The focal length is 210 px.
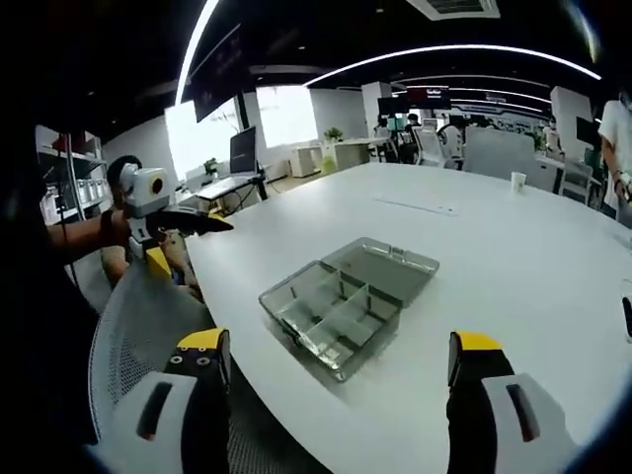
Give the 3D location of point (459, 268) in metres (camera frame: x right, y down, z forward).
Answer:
(0.229, 0.053, 0.323)

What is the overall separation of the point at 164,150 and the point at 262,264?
182.63 inches

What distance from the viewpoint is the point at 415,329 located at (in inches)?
9.50

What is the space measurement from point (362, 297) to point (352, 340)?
0.192 feet

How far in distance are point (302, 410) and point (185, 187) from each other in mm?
3415

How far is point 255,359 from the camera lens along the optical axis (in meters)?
0.232

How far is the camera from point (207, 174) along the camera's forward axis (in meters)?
2.394

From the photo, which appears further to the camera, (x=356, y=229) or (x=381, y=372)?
(x=356, y=229)

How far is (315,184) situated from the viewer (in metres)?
1.009

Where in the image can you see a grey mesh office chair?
(149, 326)

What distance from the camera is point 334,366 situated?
171mm

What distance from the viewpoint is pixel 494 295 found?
0.247 m

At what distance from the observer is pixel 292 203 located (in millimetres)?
787

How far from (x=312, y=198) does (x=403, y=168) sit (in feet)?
1.986

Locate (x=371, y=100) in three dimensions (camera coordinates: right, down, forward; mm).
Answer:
(1229, -4370, 5412)

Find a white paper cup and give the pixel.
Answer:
(518, 182)

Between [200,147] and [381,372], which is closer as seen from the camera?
[381,372]

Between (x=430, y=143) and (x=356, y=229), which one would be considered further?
(x=430, y=143)

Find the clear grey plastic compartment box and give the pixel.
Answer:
(349, 304)

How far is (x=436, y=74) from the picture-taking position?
373.7 centimetres
